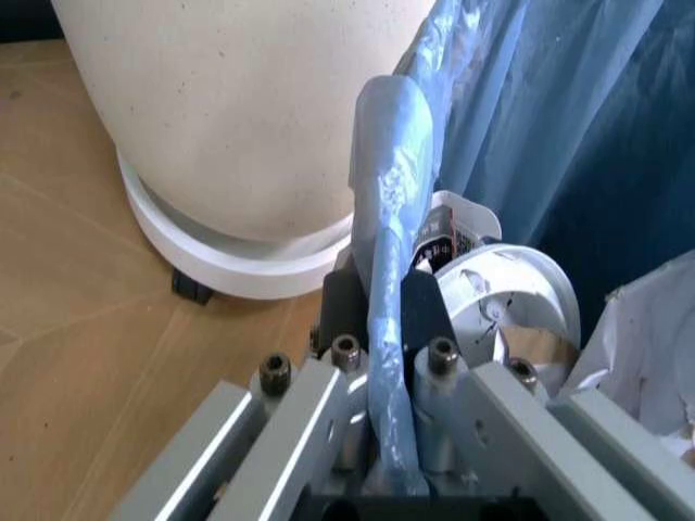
Which is the more distant of the point at (x=359, y=288) and the point at (x=97, y=443)? point at (x=97, y=443)
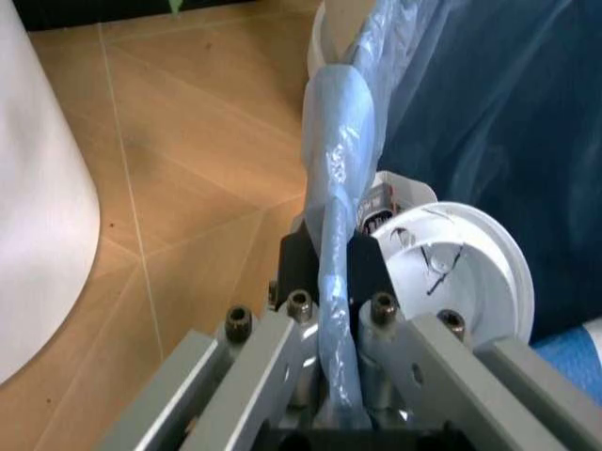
Which is the more distant of the point at (x=100, y=420) and the point at (x=121, y=25)? point at (x=121, y=25)
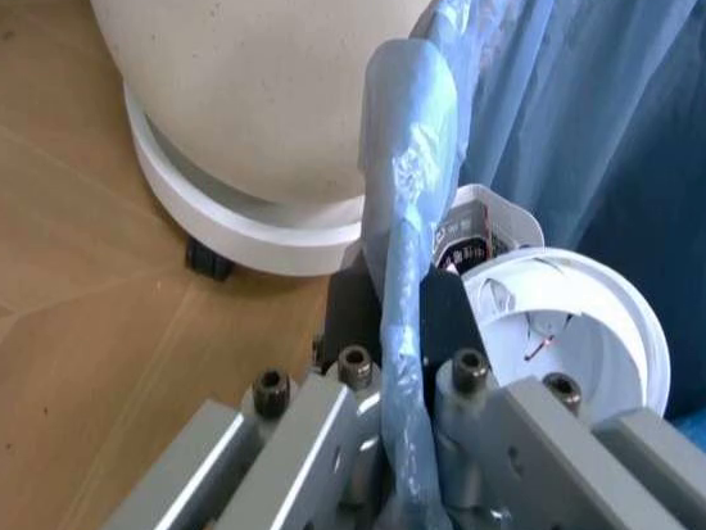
Which is the more distant of the point at (x=645, y=17) and the point at (x=241, y=226)? point at (x=241, y=226)
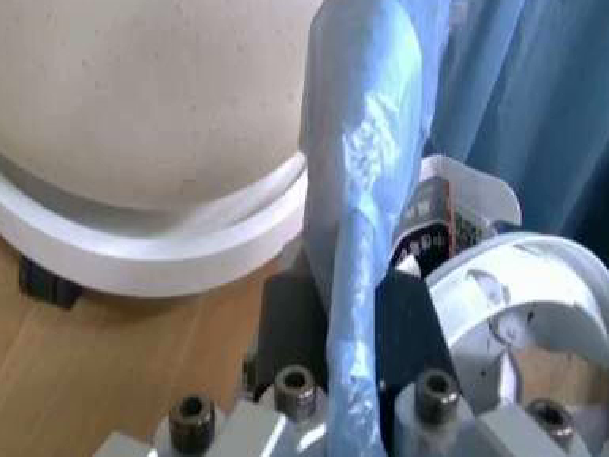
Which is the more distant of the point at (x=263, y=225) and the point at (x=144, y=48)? point at (x=263, y=225)
